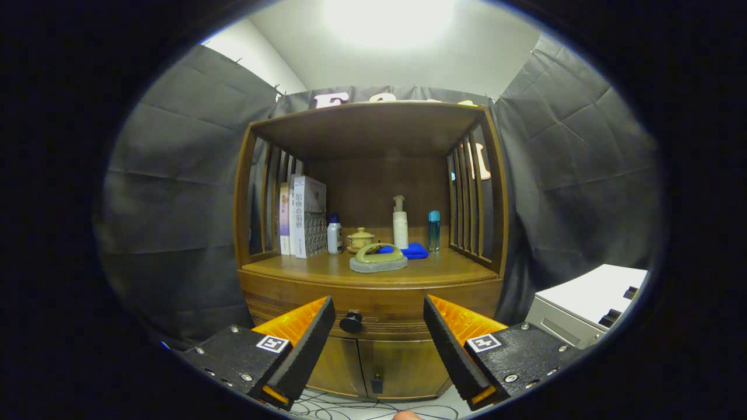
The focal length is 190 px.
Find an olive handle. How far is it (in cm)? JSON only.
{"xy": [378, 256], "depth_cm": 39.6}
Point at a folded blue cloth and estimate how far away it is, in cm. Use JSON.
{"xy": [413, 250], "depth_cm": 49.3}
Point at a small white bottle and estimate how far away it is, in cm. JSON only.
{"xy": [334, 234], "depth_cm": 53.2}
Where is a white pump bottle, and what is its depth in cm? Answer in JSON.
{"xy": [400, 223], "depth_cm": 57.0}
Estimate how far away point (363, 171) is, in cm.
66.5
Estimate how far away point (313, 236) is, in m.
0.520
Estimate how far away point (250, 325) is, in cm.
71.0
